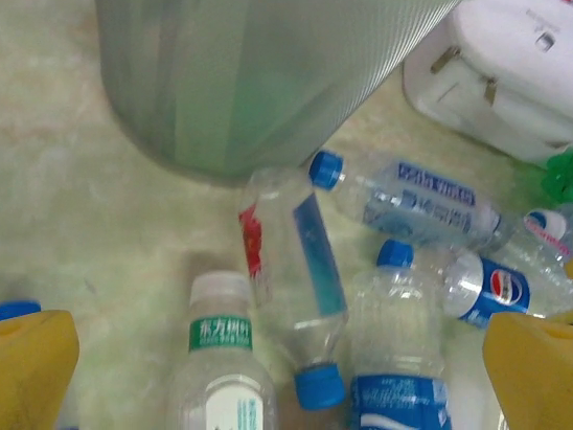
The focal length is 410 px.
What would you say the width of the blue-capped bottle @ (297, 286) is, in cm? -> About 5.9 cm.
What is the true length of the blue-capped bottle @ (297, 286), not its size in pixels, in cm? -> close to 16.2 cm
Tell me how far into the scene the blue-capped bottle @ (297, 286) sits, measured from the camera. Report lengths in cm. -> Somewhere near 27.3 cm.
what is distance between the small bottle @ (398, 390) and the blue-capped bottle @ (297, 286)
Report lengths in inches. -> Looks like 3.5 in.
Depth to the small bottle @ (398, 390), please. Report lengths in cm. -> Maybe 25.1 cm.
